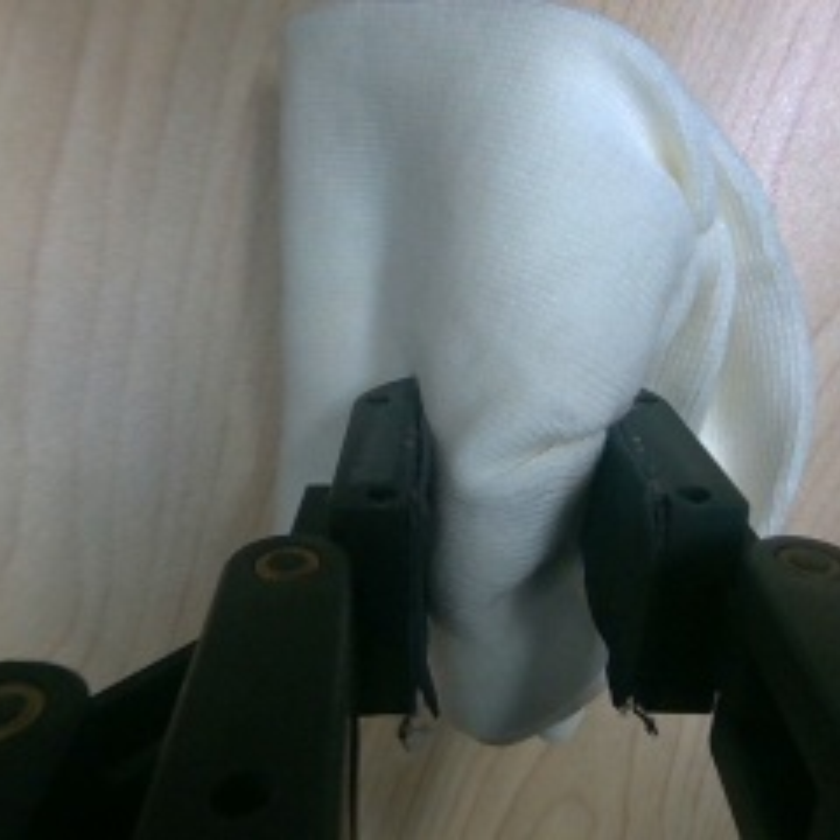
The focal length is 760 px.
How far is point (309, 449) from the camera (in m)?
0.11
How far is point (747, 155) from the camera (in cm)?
12.1
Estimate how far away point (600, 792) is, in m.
0.14
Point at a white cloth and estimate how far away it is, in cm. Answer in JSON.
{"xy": [533, 253], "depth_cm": 8.4}
